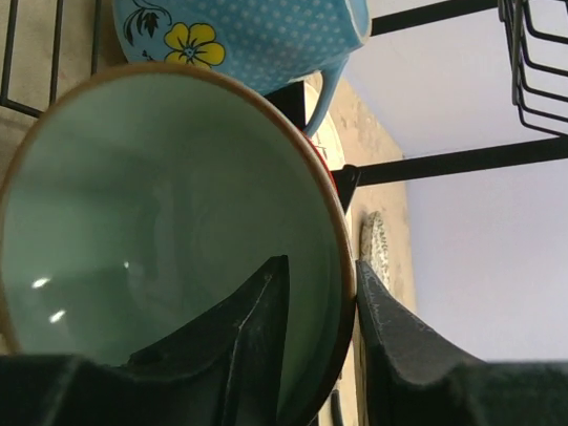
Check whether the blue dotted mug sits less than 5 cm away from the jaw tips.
no
